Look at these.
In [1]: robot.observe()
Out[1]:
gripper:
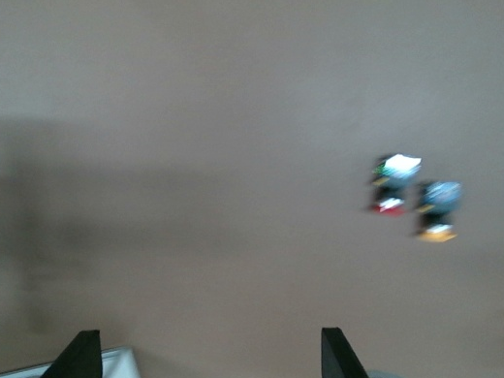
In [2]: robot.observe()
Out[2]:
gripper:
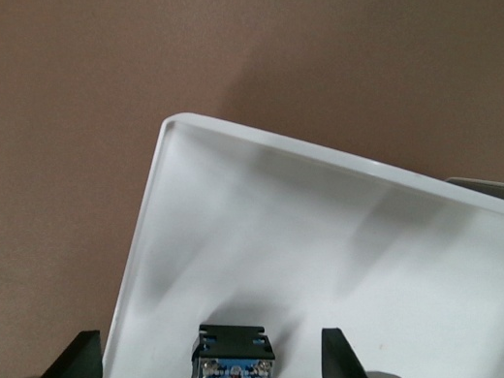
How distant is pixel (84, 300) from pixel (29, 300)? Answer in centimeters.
Just about 3.6 cm.
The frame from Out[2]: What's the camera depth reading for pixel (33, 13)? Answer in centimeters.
Roughly 21.7 cm from the viewpoint.
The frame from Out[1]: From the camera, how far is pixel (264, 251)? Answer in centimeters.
53.9 cm, roughly.
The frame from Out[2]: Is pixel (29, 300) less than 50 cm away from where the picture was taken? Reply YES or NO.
YES.
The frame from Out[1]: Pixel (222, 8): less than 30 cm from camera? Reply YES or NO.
NO.
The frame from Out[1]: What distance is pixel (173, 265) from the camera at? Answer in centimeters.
That's 54.4 cm.
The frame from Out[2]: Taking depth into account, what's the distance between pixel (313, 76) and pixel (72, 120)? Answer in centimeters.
Somewhere around 15.5 cm.
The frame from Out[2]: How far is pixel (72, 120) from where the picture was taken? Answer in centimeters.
22.9 cm, roughly.
